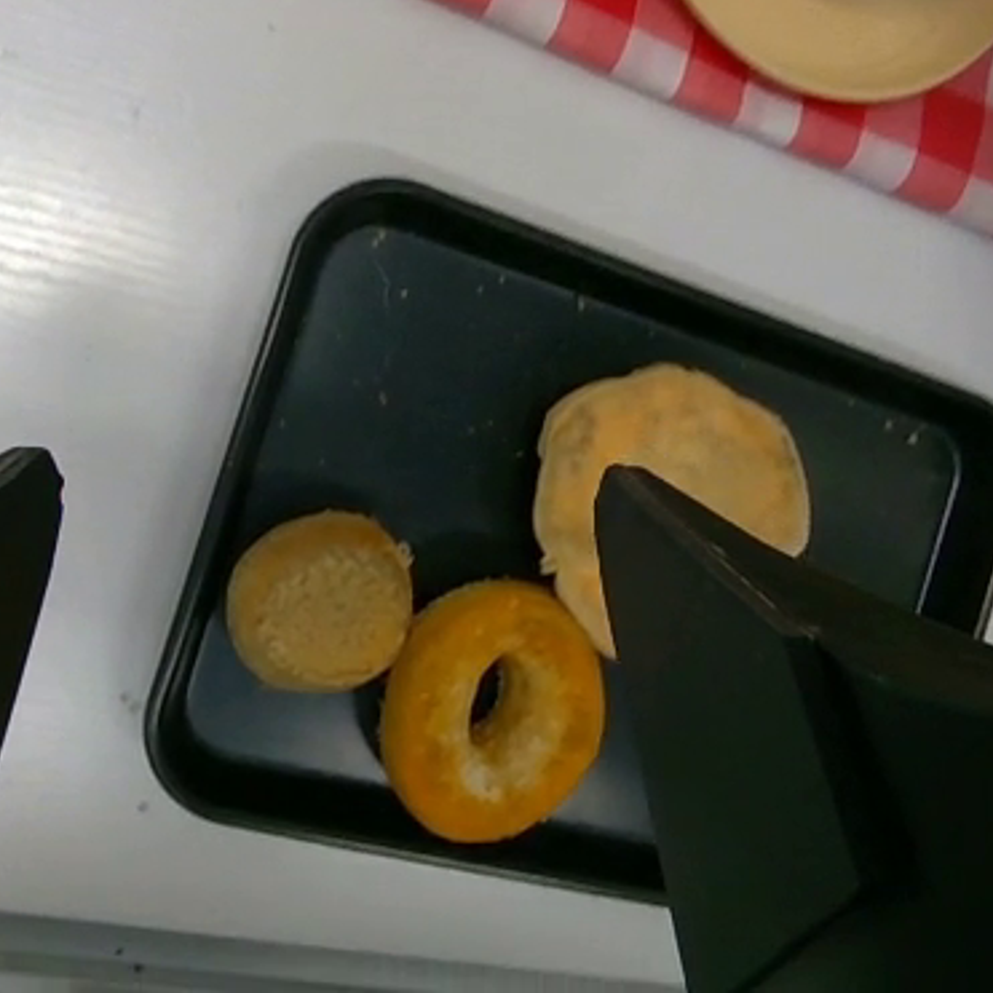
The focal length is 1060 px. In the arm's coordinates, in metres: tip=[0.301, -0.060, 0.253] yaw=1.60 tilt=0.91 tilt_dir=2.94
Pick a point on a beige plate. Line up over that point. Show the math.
Beige plate: pixel (849, 9)
Going straight down, the gripper lands at: (160, 398)
Error right in the image: about 0.278 m
Error up in the image: about 0.161 m
Image right, in the arm's axes = (cos(yaw), sin(yaw)) = (cos(1.60), sin(1.60)) = (-0.029, 1.000)
Image up, in the arm's axes = (-sin(yaw), cos(yaw)) = (-1.000, -0.029)
Move = error right * image right + error up * image up = 0.278 * (-0.029, 1.000) + 0.161 * (-1.000, -0.029) = (-0.169, 0.273) m
Goal = tip + move = (0.301, -0.060) + (-0.169, 0.273) = (0.132, 0.213) m
Distance to move = sqrt((-0.169)^2 + 0.273^2) = 0.321 m
Lined up before the move (within 0.02 m)? 0.321 >= 0.02, so no
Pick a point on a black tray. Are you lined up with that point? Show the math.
Black tray: pixel (432, 325)
Going straight down, the gripper lands at: (160, 398)
Error right in the image: about 0.103 m
Error up in the image: about 0.028 m
Image right, in the arm's axes = (cos(yaw), sin(yaw)) = (cos(1.60), sin(1.60)) = (-0.029, 1.000)
Image up, in the arm's axes = (-sin(yaw), cos(yaw)) = (-1.000, -0.029)
Move = error right * image right + error up * image up = 0.103 * (-0.029, 1.000) + 0.028 * (-1.000, -0.029) = (-0.031, 0.102) m
Goal = tip + move = (0.301, -0.060) + (-0.031, 0.102) = (0.270, 0.042) m
Distance to move = sqrt((-0.031)^2 + 0.102^2) = 0.107 m
Lined up (within 0.02 m)? 0.107 >= 0.02, so no
